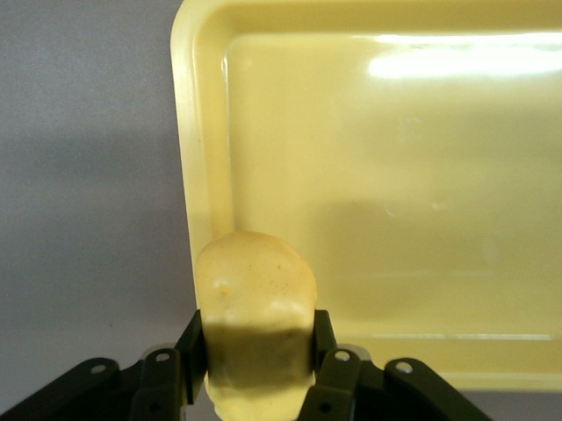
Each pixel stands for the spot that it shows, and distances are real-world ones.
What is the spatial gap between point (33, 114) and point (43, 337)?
18.6cm

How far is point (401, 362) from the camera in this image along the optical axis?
11.0 centimetres

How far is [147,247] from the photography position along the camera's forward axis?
0.846ft

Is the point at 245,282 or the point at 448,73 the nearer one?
the point at 245,282

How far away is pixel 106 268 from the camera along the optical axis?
265 mm

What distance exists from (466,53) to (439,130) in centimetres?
4.8

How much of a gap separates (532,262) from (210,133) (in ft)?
0.82

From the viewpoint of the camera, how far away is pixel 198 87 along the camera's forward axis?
20.5cm

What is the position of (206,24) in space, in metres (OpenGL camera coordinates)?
(-0.045, 0.110, -0.196)

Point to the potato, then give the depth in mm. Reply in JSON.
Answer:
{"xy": [255, 303], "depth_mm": 128}

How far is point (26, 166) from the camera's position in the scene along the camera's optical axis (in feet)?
0.80

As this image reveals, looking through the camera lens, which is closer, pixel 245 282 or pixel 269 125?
pixel 245 282

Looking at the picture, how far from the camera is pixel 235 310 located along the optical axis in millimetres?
128

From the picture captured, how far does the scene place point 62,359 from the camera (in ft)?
0.96

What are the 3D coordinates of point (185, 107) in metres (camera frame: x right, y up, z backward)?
(-0.059, 0.064, -0.205)

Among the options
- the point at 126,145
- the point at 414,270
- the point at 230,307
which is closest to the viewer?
the point at 230,307

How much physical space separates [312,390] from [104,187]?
0.714 feet

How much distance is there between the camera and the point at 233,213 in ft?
0.80
